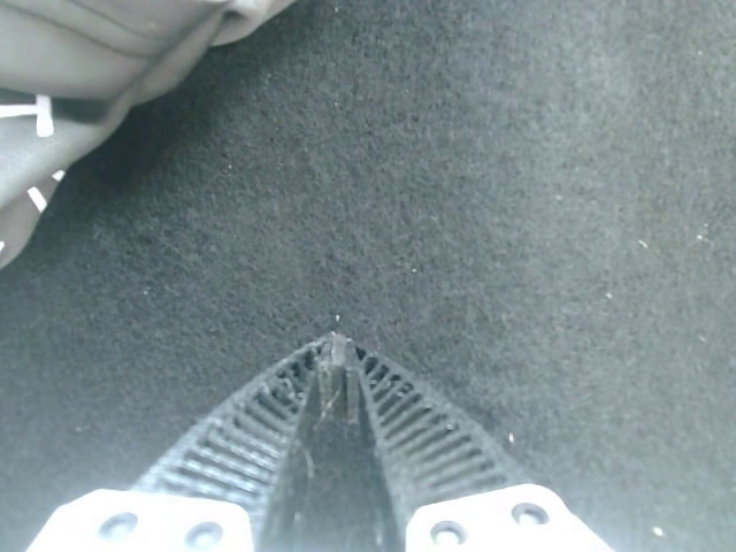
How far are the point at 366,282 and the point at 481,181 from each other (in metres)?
0.04

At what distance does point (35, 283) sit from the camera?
0.513 ft

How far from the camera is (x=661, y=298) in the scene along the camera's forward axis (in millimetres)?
139

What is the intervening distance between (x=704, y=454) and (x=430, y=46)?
0.13 meters

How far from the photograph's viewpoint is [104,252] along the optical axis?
15.5 cm

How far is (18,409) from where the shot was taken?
15.2cm

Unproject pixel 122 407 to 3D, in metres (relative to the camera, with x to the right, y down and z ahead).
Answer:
(-0.068, 0.039, 0.149)

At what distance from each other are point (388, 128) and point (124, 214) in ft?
0.27

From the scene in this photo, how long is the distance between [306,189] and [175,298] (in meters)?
0.05

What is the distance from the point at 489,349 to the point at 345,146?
0.230 feet

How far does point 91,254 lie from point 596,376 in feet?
0.48

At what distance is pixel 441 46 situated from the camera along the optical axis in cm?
15.4

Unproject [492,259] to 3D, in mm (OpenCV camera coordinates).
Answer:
(36, -3, 144)

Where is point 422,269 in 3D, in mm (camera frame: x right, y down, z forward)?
(17, 0, 145)

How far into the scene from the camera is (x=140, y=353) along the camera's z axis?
150 mm

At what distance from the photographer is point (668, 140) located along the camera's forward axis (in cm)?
14.5

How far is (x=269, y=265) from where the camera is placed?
0.15 meters

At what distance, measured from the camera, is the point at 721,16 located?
0.487 ft
